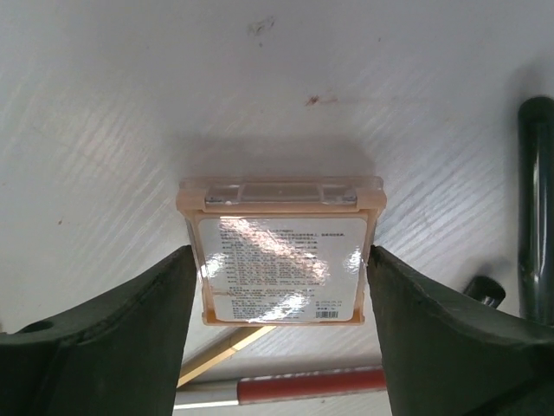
<question>Of the two, the point at (72, 37) and the point at (110, 213), which is closest to the camera?</question>
<answer>The point at (72, 37).</answer>
<question>How far off is the tan square compact at (281, 208) from whoever took this picture?</question>
<answer>Around 12.3 cm.</answer>
<question>How far apart are the tan square compact at (281, 208) and the point at (51, 106) in real space, point to point?</question>
<answer>Around 7.9 cm.</answer>
<question>I want to know how far the point at (430, 289) is from the camera.</question>
<answer>Around 9.6 cm.</answer>
<question>In this picture, how far from the camera is the point at (254, 209)?</question>
<answer>Around 12.4 cm.</answer>
